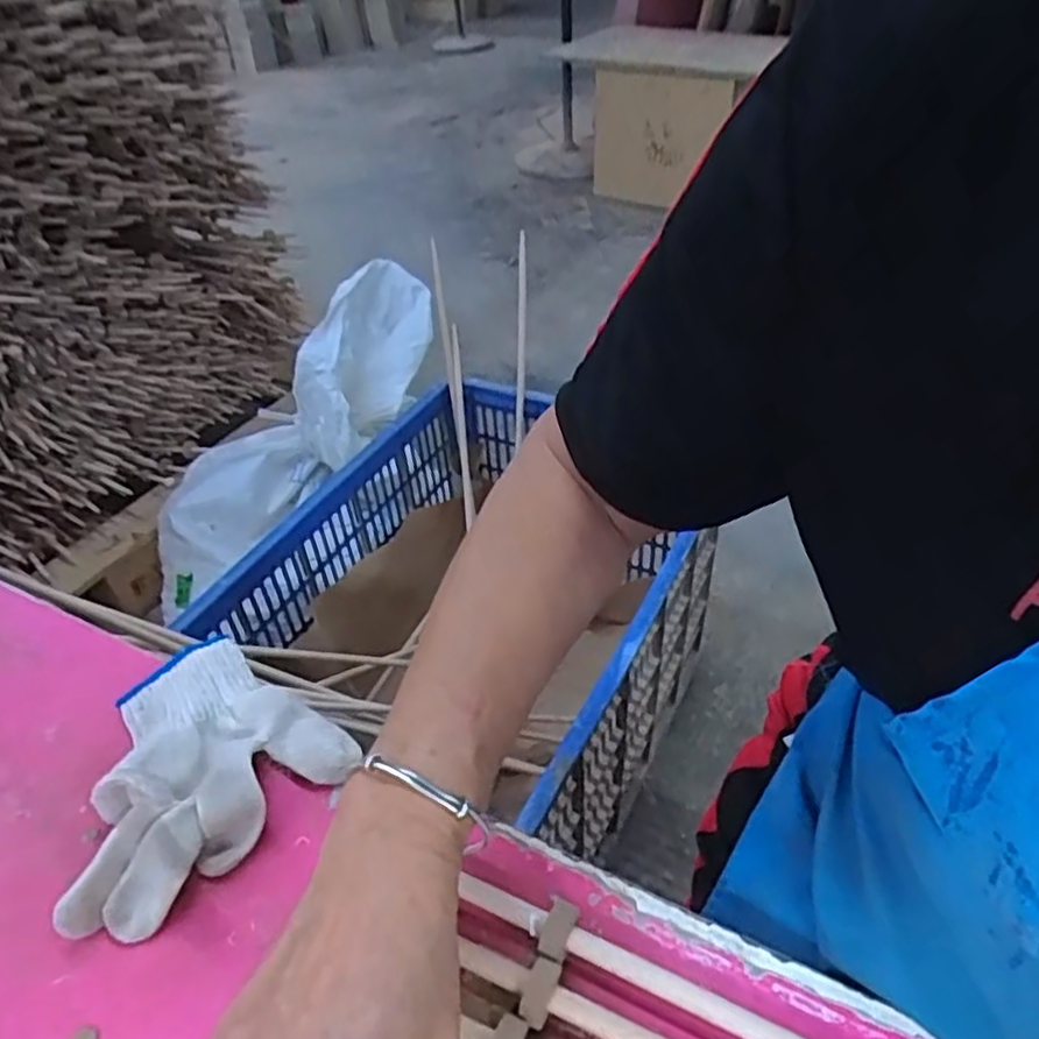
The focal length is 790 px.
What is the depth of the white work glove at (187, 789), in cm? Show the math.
Opposite edges: (53, 929), (318, 714)
Real span ~ 18.1 cm
Span in the image = sqrt((318 - 53)**2 + (929 - 714)**2) = 341 px
Distance from the camera = focal length * real span / span in the image = 790 * 18.1 / 341 = 41.9 cm
